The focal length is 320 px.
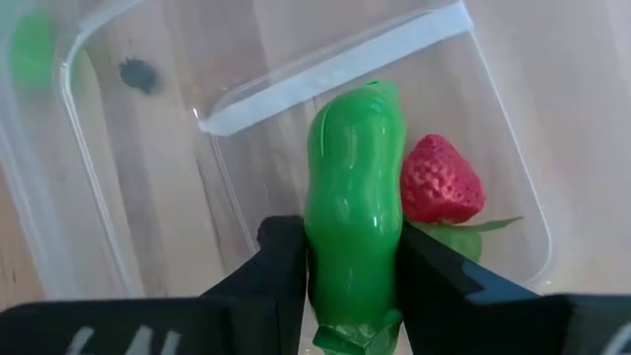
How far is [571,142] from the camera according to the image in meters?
0.126

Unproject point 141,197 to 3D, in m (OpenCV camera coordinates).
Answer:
(-0.089, 0.009, 0.157)

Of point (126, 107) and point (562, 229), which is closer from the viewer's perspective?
point (562, 229)

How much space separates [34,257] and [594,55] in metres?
0.277

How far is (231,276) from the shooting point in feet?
0.219

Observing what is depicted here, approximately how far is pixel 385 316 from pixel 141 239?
0.128 m

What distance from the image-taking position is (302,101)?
5.53 inches

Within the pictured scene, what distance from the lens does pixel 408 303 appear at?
0.087 metres

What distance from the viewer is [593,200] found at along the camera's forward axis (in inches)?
4.91

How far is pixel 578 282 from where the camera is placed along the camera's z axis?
12.6cm

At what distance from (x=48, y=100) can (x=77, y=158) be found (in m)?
0.034

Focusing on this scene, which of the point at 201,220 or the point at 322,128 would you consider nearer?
the point at 322,128

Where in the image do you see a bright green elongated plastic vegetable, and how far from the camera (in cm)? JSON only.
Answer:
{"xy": [354, 222], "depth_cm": 8.7}

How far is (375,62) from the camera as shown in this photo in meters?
0.135

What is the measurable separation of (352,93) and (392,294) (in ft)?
0.192

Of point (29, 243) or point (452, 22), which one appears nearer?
point (452, 22)

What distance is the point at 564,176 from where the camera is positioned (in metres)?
0.126

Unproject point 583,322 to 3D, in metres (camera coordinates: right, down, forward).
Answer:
(0.030, 0.016, 0.036)
